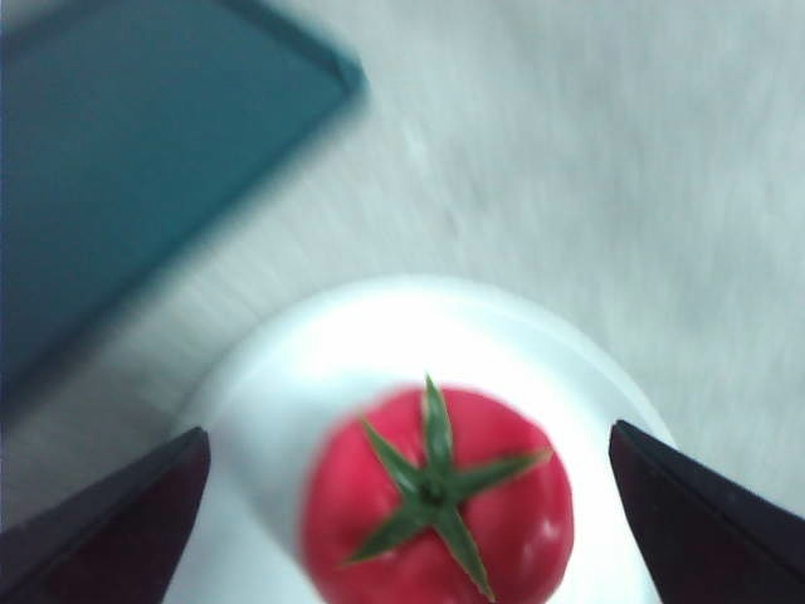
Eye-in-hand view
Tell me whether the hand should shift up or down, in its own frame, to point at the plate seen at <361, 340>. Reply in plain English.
Move down.

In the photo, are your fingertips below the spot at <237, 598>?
No.

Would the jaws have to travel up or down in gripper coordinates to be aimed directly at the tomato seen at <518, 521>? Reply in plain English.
The gripper should go down.

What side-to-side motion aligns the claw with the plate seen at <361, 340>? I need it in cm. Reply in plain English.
Something like 2.2 cm left.

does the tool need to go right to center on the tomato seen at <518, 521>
Yes.

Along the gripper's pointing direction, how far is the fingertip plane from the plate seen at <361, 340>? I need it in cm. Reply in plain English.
Approximately 10.7 cm.

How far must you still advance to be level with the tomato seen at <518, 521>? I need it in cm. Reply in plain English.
It's 1.4 cm.

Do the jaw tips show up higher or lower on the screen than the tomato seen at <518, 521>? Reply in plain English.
In the photo, the jaw tips appear higher than the tomato seen at <518, 521>.

